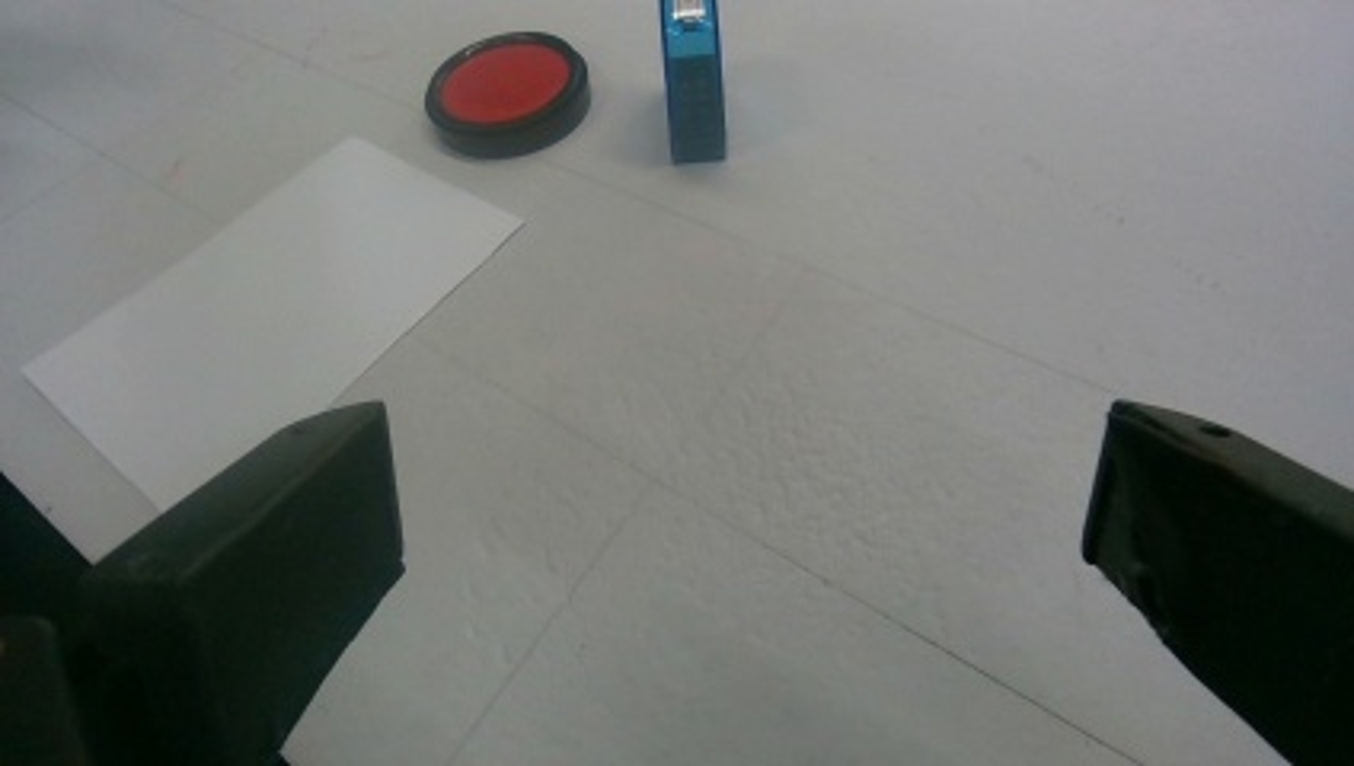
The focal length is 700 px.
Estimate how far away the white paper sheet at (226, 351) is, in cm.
23.7
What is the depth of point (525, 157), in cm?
28.1
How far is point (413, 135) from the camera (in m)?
0.30
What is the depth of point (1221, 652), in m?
0.07
